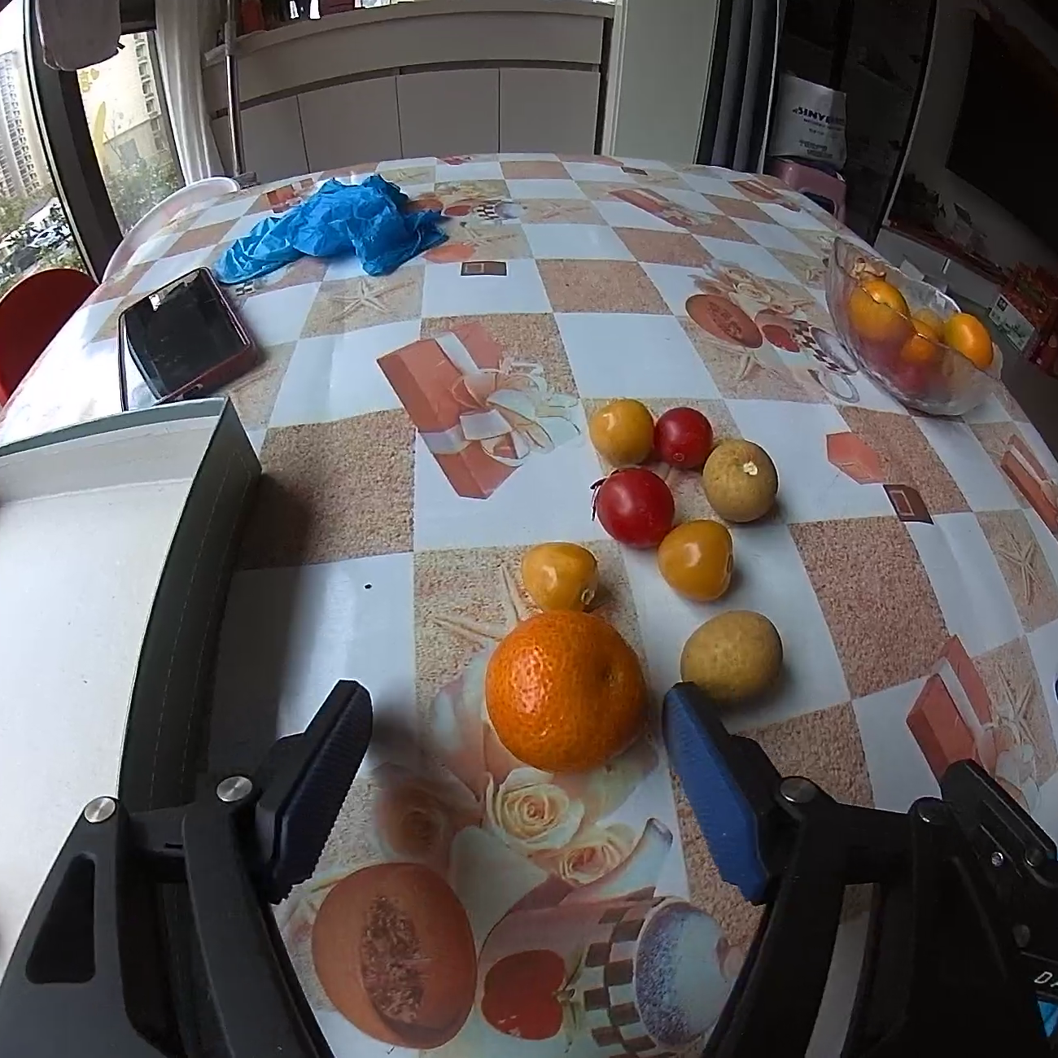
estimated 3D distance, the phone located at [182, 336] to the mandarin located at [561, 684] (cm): 27
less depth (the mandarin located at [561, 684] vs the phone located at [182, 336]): mandarin
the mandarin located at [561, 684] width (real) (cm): 3
